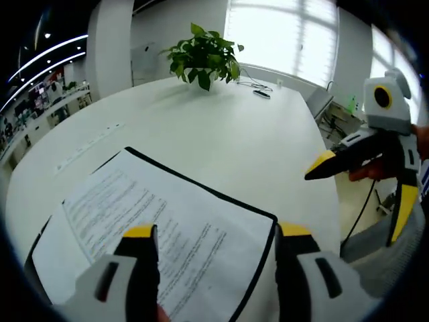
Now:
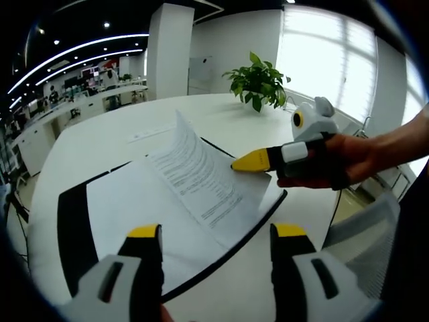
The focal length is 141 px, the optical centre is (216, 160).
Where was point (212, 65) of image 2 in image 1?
[155, 52]
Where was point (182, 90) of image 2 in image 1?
[126, 85]
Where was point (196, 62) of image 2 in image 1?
[138, 52]
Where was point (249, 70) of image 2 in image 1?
[190, 43]
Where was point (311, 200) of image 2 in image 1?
[310, 215]
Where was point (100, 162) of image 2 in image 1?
out of view
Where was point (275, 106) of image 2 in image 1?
[227, 81]
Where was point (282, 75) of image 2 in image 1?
[233, 43]
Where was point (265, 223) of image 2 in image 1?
[250, 289]
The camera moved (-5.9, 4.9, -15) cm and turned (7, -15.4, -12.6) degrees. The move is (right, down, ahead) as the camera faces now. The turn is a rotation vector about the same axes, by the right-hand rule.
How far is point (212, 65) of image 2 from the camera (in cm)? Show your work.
Same point in image 1: (155, 52)
Lens distortion: too large to triangulate
Depth by eye: about 264.3 cm
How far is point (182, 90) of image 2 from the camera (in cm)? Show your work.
Same point in image 1: (126, 85)
Lens distortion: too large to triangulate
Depth by eye: about 277.4 cm
